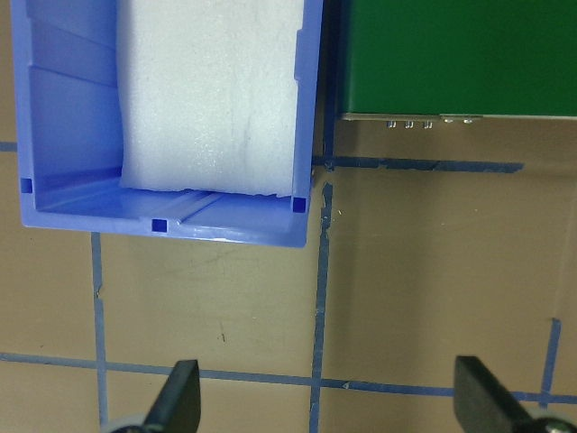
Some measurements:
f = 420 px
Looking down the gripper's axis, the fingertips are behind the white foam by 9 inches.
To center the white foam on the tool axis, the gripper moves 3 inches to the left and 6 inches up.
